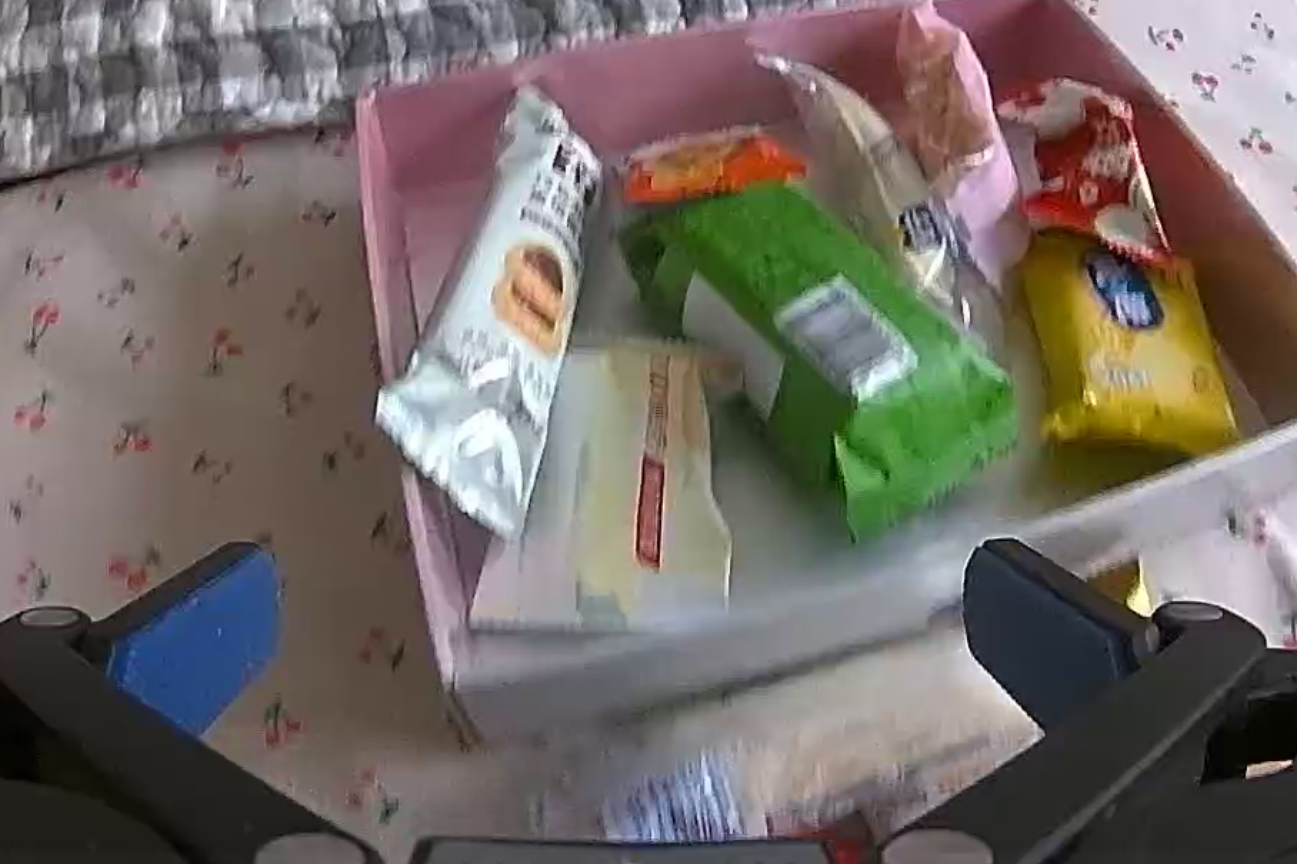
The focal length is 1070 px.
Query: Along whichever side is longest, how long is the green packet at (x=880, y=404) (cm)? Roughly is fine. Tell me briefly.
Result: About 10 cm, I think.
Query: open gripper how much for the green packet at (x=880, y=404) (cm)? Roughly is fine. Tell me briefly.
Result: 5 cm
Query: Which is at less depth: the cherry-print cloth or the green packet at (x=880, y=404)? Tell me briefly.
Result: The green packet is closest.
Query: Which is farther out, the red snack packet at (x=1094, y=186) or the pink box? Tell me briefly.
Result: The pink box sits farther back.
